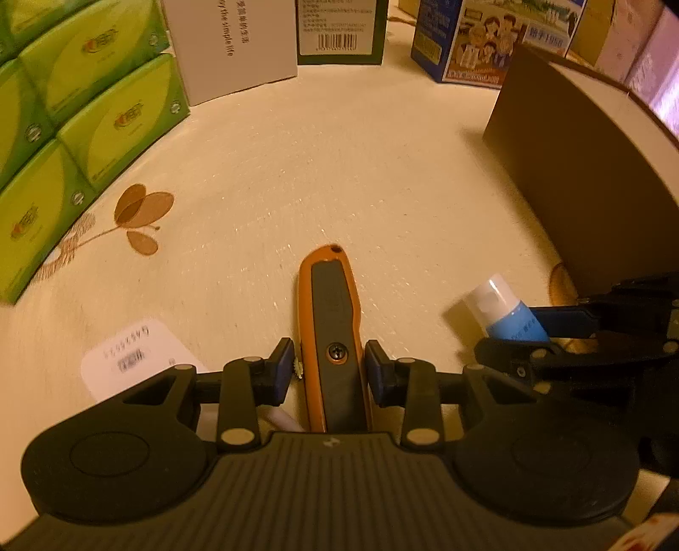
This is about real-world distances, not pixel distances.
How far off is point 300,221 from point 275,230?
1.9 centimetres

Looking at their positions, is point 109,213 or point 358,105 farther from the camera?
point 358,105

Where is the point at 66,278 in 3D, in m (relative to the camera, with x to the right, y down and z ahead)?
(-0.213, 0.007, 0.190)

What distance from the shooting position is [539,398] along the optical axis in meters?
0.066

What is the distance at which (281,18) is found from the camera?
257 millimetres

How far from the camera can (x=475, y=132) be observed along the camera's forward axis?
0.291 metres

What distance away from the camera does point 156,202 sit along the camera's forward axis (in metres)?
0.228

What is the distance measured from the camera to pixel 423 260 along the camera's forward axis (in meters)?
0.208

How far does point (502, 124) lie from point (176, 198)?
299mm

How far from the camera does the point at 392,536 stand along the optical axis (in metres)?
0.035

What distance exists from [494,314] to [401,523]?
14.1 cm

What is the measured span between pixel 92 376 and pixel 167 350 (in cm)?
6.3

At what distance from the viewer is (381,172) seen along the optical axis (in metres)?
0.249

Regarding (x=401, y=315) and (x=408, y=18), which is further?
(x=408, y=18)

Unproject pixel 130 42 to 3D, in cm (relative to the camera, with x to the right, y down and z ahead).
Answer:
(-16.9, -19.4, 17.5)

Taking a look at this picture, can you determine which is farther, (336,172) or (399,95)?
(399,95)

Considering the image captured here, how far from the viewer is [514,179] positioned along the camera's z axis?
0.827 ft
